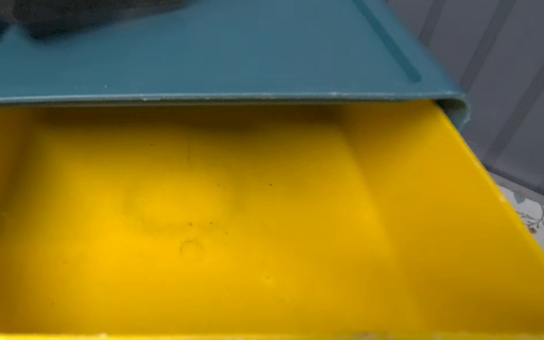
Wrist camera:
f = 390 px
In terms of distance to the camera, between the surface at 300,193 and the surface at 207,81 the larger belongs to the surface at 300,193.
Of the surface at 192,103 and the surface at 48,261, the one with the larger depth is the surface at 48,261.
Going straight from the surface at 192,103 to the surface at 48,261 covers 3.6in.
